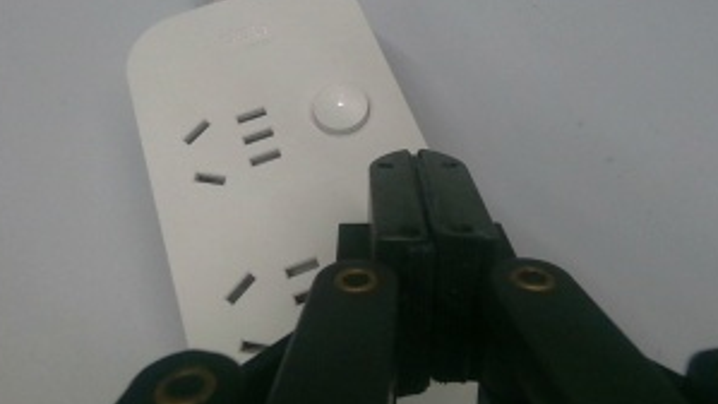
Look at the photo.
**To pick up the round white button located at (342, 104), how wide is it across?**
1.4 centimeters

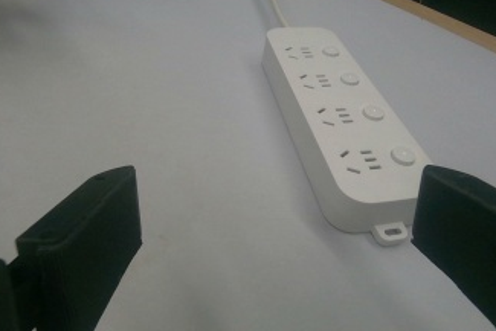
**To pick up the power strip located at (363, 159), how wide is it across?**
7.2 centimeters

